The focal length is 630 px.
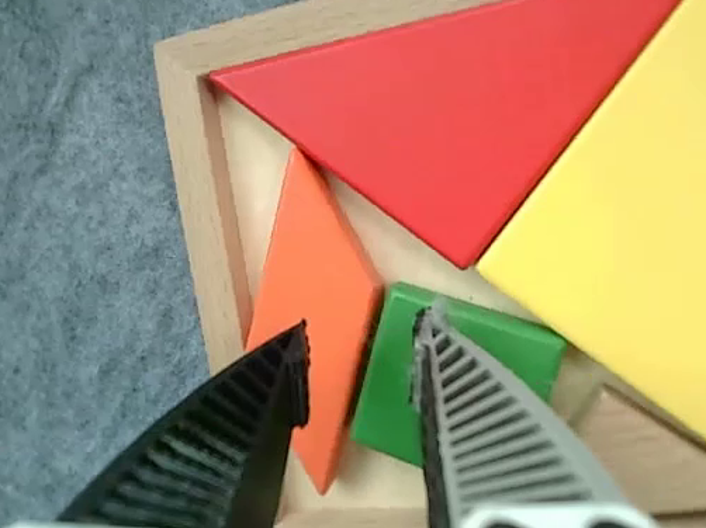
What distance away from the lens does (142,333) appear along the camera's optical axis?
0.158 meters

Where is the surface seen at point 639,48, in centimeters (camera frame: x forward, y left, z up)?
(11.1, -5.0, 3.8)

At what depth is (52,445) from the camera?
171mm

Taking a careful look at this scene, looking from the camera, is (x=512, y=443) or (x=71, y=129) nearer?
(x=512, y=443)

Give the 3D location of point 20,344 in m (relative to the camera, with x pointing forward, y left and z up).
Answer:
(0.168, 0.088, -0.021)

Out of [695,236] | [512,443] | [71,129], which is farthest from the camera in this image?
[71,129]

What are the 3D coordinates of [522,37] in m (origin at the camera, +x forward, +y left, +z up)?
(0.116, -0.031, 0.041)

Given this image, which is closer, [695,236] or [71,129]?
[695,236]

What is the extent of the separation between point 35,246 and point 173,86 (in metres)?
0.060

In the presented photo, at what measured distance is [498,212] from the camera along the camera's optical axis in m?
0.121

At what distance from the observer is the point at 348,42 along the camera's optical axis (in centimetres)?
12.5

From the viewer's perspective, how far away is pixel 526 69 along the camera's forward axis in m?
0.116

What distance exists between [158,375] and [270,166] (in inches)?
2.41

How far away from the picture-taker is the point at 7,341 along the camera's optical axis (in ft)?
0.554

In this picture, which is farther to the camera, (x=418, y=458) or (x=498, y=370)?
(x=418, y=458)

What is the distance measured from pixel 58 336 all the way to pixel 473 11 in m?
0.127

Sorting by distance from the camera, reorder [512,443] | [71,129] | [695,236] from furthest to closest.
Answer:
[71,129], [695,236], [512,443]

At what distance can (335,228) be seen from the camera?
131 millimetres

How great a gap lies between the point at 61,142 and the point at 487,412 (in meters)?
0.123

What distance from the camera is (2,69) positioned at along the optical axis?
0.160 meters

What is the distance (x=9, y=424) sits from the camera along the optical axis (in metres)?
0.173

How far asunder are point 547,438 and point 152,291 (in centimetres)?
10.2

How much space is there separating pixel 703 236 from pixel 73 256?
140mm
